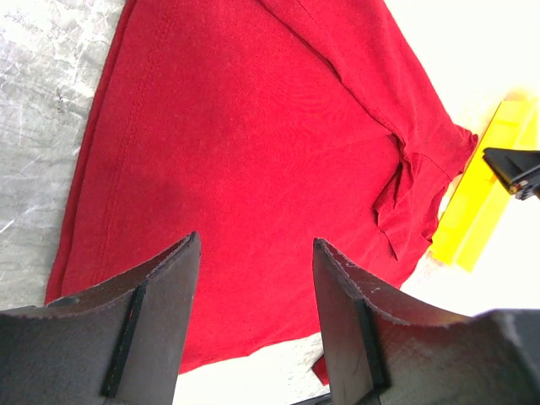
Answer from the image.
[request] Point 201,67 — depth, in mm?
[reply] around 219 mm
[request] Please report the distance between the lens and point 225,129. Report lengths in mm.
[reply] around 250 mm
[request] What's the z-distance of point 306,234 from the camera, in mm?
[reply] around 372 mm
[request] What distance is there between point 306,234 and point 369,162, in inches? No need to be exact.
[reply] around 5 in
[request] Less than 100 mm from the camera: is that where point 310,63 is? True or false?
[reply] false
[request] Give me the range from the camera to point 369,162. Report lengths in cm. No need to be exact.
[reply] around 41 cm
